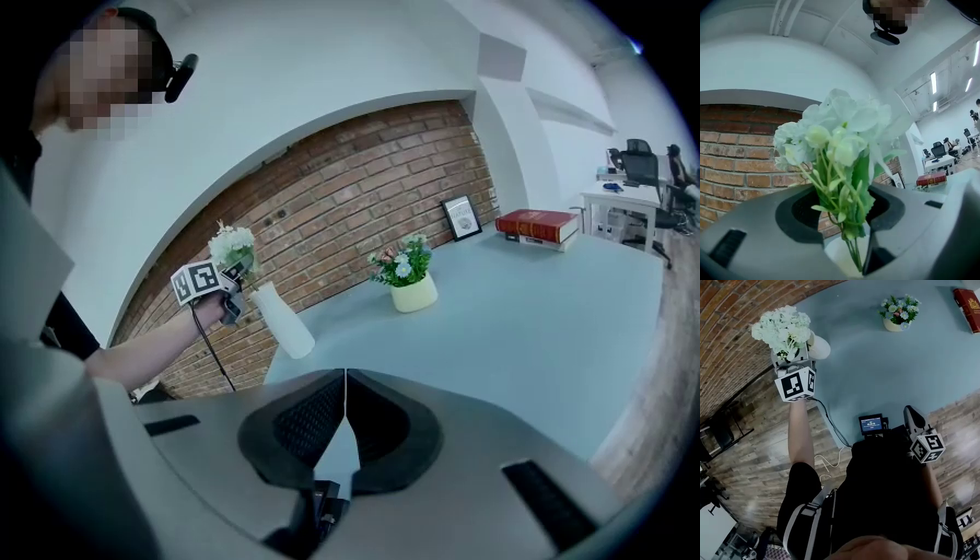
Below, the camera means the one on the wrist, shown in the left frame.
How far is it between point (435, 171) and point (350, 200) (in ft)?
1.422

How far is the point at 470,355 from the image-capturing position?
0.256m

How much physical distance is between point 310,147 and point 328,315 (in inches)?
28.24

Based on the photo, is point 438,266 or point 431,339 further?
point 438,266

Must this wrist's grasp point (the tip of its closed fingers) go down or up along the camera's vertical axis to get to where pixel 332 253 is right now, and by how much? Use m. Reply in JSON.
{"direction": "up", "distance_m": 0.198}

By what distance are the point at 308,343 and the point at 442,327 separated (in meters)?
0.383

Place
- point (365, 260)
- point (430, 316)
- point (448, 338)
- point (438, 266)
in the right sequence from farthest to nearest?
1. point (365, 260)
2. point (438, 266)
3. point (430, 316)
4. point (448, 338)

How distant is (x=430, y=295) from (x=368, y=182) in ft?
1.761

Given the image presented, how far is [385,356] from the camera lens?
14.13 inches

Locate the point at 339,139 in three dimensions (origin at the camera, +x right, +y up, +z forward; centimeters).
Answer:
(-2.6, 62.6, 56.9)

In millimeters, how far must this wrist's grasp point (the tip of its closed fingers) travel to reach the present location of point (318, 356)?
394

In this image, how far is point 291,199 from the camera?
64.9cm

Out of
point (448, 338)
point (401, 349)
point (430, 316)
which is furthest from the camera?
point (430, 316)

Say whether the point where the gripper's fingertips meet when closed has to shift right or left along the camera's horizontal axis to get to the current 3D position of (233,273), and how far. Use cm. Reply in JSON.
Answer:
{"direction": "left", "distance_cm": 25.6}

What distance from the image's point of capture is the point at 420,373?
0.281 meters

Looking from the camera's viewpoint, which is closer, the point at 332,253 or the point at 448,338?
the point at 448,338

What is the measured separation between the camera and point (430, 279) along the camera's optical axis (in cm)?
42.0

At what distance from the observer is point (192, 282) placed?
0.250 m

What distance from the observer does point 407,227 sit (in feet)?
2.348

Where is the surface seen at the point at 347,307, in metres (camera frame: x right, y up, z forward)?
(0.006, -0.083, 0.651)

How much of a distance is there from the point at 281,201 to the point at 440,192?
2.409 ft

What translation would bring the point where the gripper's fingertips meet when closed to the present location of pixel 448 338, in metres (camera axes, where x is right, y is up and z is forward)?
(0.227, -0.060, 0.208)

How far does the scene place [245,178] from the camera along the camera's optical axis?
1.950 feet

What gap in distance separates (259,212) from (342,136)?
1.624 ft

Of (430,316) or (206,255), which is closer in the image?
(430,316)

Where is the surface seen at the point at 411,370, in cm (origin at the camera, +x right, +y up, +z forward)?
(13.1, -16.8, 29.5)

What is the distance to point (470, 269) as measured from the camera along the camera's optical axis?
473 millimetres
